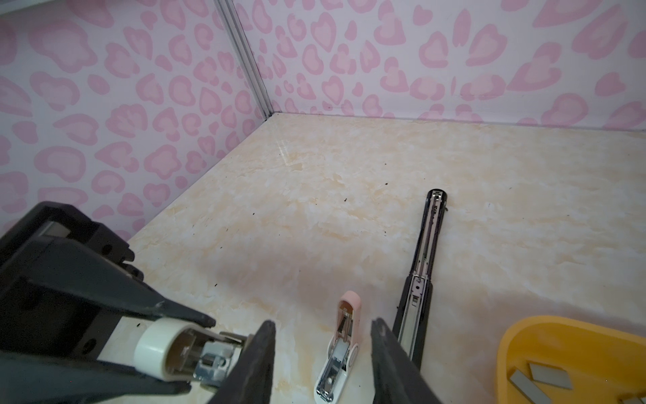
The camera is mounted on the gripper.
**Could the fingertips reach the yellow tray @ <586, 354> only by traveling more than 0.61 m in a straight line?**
No.

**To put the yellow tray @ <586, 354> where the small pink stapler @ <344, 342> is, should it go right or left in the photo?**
left

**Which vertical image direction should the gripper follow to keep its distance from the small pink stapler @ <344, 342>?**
up

